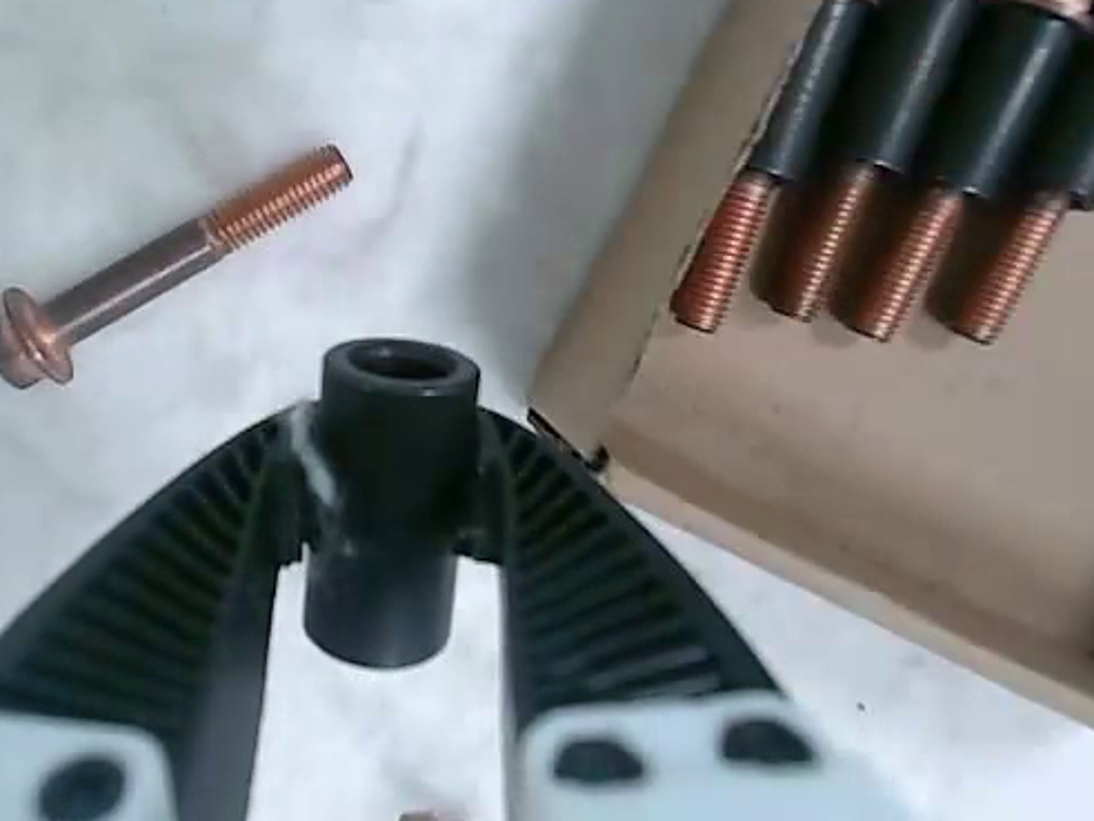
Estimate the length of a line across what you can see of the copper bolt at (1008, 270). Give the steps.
Physical size ≈ 3.0 cm
Edge pixels: (969, 339), (1053, 192)
Size in the image = √((1053 - 969)² + (339 - 192)²) = 169 px
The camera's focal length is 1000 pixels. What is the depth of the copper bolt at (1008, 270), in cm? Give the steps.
Distance from the camera = focal length · physical size / size in the image = 1000 · 3.0 / 169 = 17.8 cm
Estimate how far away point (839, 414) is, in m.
0.201
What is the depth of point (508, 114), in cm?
19.3
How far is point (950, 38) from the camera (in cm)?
17.7
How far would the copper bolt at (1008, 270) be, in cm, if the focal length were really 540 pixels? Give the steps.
Distance from the camera = focal length · physical size / size in the image = 540 · 3.0 / 169 = 9.6 cm
